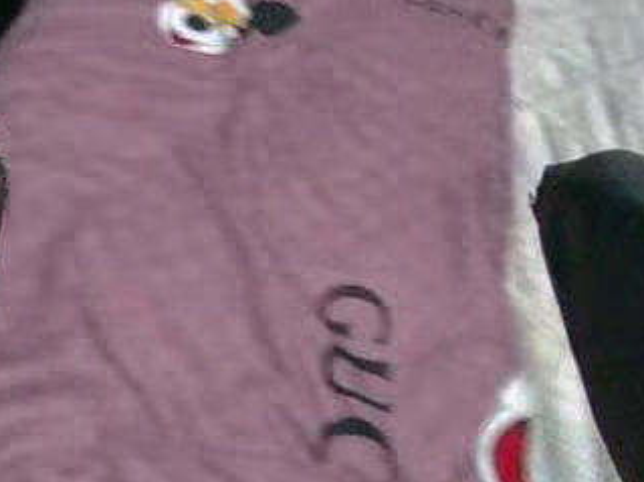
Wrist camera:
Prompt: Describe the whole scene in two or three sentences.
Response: A wrinkled mauve fabric with dark printed letters and colourful cartoon-like patches fills most of the view. It lies on a white cloth-like surface, which shows along the right side. A black object reaches in from the right edge.

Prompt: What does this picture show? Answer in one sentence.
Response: It shows a close, slightly blurry view of a wrinkled mauve fabric with dark lettering and colourful designs, lying on a white surface.

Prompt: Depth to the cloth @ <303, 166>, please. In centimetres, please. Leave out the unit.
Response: 61.2

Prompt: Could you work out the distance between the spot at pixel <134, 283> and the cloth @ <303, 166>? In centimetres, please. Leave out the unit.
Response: 16.4

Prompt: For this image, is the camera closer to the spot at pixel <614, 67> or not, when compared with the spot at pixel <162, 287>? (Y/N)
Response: N

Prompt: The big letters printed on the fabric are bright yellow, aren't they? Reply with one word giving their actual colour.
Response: Black

